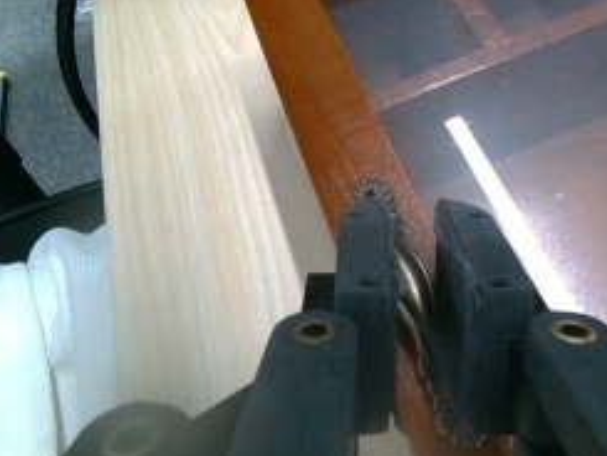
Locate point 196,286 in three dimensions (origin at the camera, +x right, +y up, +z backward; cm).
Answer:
(-3.7, -2.1, -19.9)

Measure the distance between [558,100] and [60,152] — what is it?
1.26m

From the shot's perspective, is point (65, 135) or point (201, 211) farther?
point (65, 135)

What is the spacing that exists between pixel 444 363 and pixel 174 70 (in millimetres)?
214

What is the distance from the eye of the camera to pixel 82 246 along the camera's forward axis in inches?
12.81

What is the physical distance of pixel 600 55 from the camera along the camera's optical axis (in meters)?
0.17

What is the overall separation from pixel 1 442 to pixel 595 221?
26.5cm

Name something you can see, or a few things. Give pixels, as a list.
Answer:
- small metal knob (410, 281)

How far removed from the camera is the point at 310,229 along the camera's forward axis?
0.649ft

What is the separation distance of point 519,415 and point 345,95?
98 mm

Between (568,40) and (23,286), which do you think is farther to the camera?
(23,286)

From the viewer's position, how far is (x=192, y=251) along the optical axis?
8.16 inches

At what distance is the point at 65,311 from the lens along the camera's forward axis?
292 mm

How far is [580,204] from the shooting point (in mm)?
156

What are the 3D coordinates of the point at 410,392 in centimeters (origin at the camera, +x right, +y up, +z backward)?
(1.9, -2.9, -9.3)

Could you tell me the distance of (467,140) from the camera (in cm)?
16.9

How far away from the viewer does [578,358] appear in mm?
62

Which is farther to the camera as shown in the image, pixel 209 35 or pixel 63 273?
pixel 63 273
